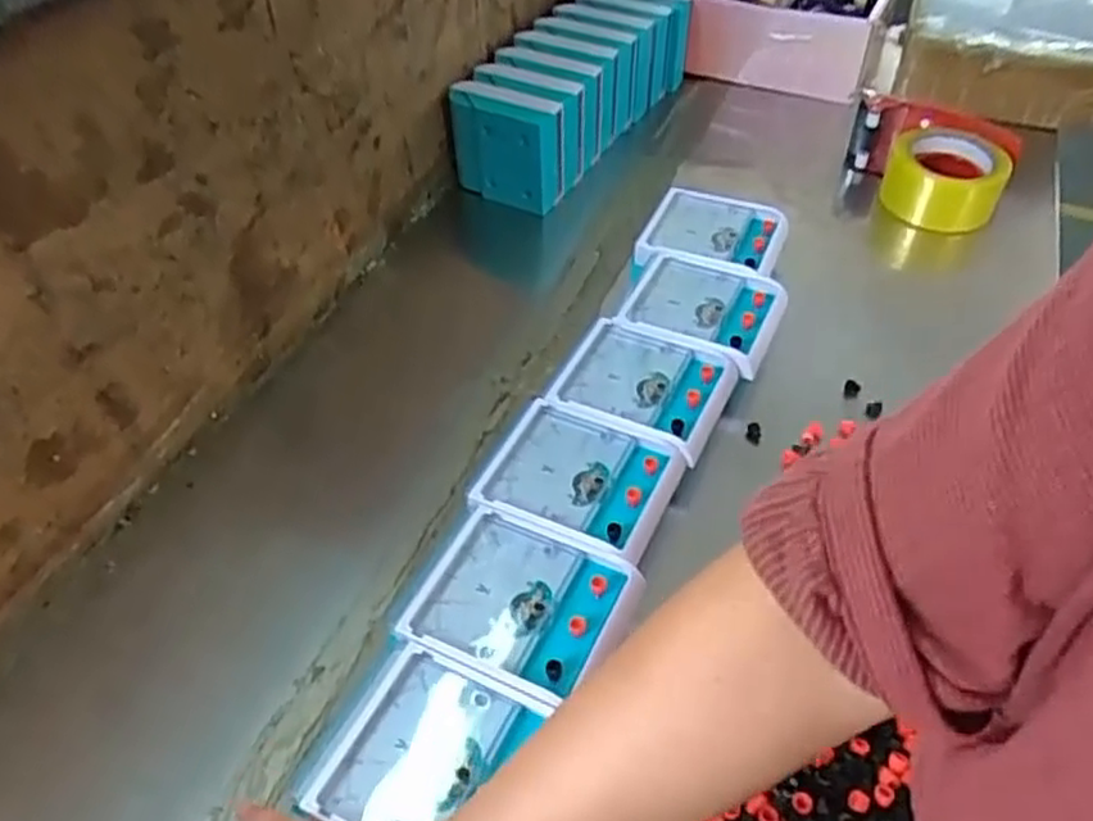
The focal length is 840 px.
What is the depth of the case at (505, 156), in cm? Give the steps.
Edges: (504, 88), (504, 204)
Actual size ≈ 11.7 cm
Apparent size = 204 - 88 = 116 px
Distance from the camera = focal length × actual size / apparent size = 840 × 11.7 / 116 = 84.7 cm
